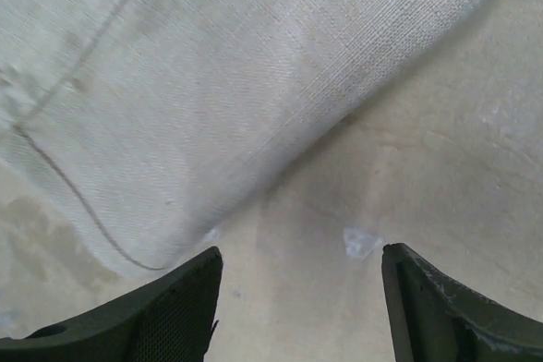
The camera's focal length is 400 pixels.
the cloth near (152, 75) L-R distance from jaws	5.8 centimeters to the left
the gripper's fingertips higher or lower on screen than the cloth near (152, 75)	lower
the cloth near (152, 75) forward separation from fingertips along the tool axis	4.8 centimeters
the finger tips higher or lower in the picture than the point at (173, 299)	higher
